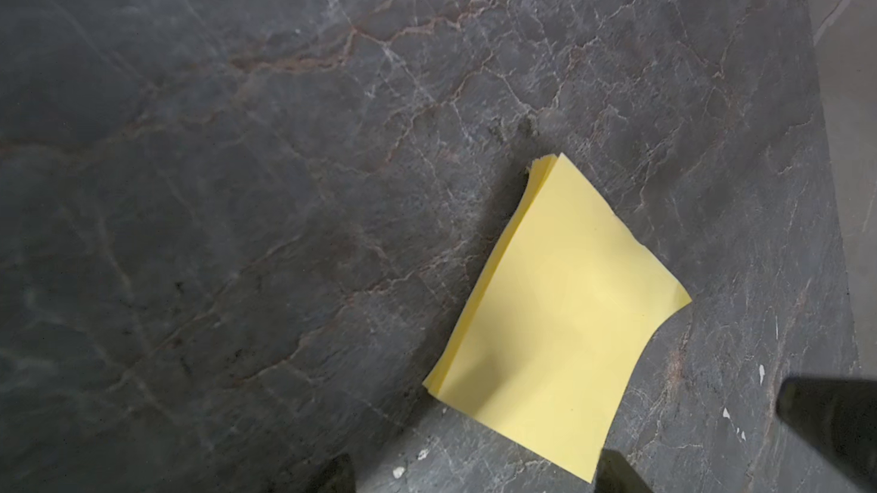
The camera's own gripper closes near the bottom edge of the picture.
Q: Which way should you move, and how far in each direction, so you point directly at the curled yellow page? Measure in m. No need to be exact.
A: right by 0.03 m; up by 0.02 m
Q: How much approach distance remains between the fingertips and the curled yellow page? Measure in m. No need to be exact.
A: 0.04 m
